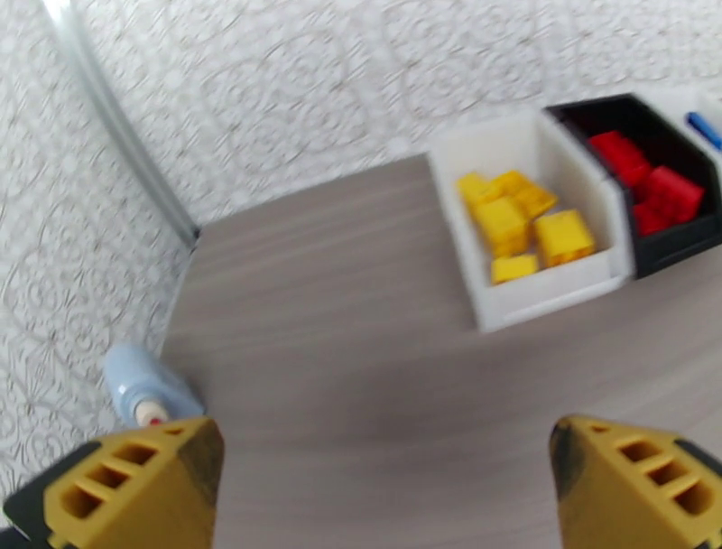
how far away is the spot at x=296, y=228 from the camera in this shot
The camera is separated from the spot at x=296, y=228 by 17.2 in.

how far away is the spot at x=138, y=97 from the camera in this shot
The camera is separated from the spot at x=138, y=97 by 15.7 in.

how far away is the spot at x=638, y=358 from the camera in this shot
The camera is separated from the spot at x=638, y=358 by 8.3 in.

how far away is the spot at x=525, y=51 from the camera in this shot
The camera is separated from the spot at x=525, y=51 by 15.4 in.

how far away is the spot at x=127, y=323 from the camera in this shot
The camera is separated from the spot at x=127, y=323 by 15.8 in.

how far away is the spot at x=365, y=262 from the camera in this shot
The camera is separated from the spot at x=365, y=262 by 14.3 in.

